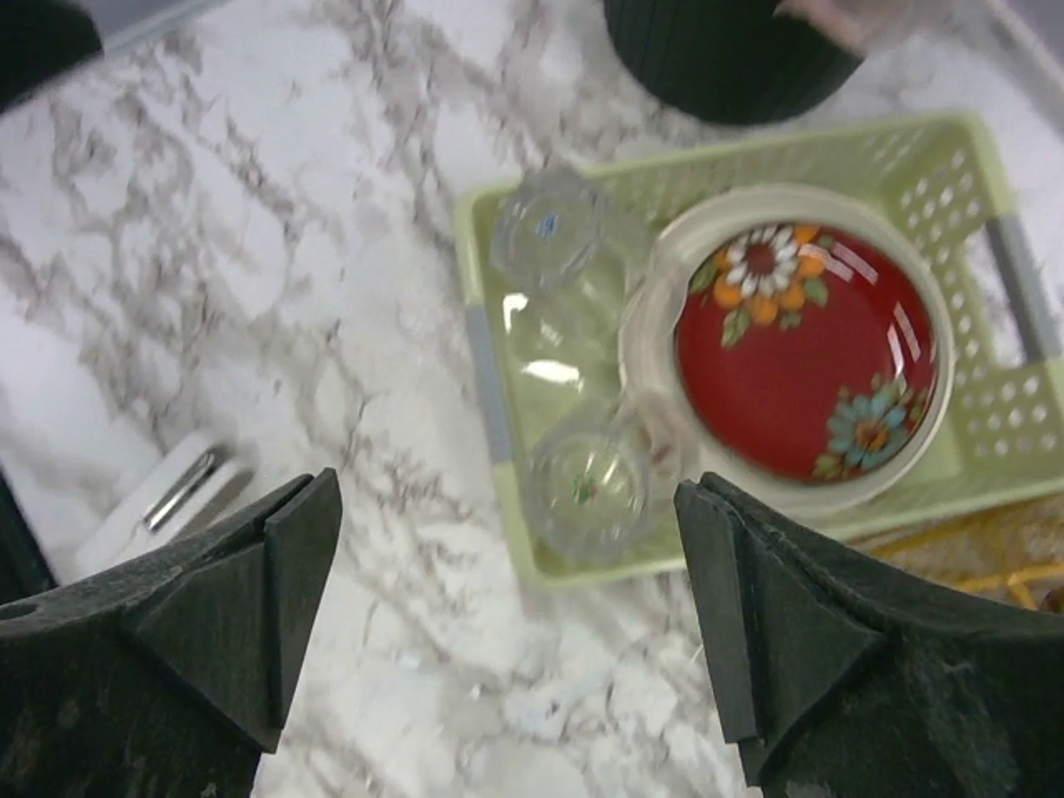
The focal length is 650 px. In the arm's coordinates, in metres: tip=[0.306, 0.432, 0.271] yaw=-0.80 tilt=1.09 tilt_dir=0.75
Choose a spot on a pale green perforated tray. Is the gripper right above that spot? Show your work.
Pale green perforated tray: at (925, 170)
Where the gripper would land: (515, 521)
Offset right in the image ≈ 0.246 m
Offset up in the image ≈ 0.203 m
Image right, in the arm's axes = (cos(yaw), sin(yaw)) = (cos(-0.80), sin(-0.80)) = (0.697, -0.717)
Image up, in the arm's axes = (-sin(yaw), cos(yaw)) = (0.717, 0.697)
Move = offset right × image right + offset up × image up = 0.246 × (0.697, -0.717) + 0.203 × (0.717, 0.697) = (0.317, -0.035) m
Target = tip + move = (0.306, 0.432) + (0.317, -0.035) = (0.623, 0.397) m
Distance to move = √(0.317² + (-0.035)²) = 0.319 m
Lined up (within 0.02 m)? 0.319 ≥ 0.02, so no
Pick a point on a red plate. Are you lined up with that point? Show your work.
Red plate: at (807, 339)
Where the gripper would land: (515, 521)
Offset right in the image ≈ 0.178 m
Offset up in the image ≈ 0.109 m
Image right, in the arm's axes = (cos(yaw), sin(yaw)) = (cos(-0.80), sin(-0.80)) = (0.697, -0.717)
Image up, in the arm's axes = (-sin(yaw), cos(yaw)) = (0.717, 0.697)
Move = offset right × image right + offset up × image up = 0.178 × (0.697, -0.717) + 0.109 × (0.717, 0.697) = (0.202, -0.052) m
Target = tip + move = (0.306, 0.432) + (0.202, -0.052) = (0.508, 0.380) m
Distance to move = √(0.202² + (-0.052)²) = 0.209 m
Lined up (within 0.02 m)? 0.209 ≥ 0.02, so no
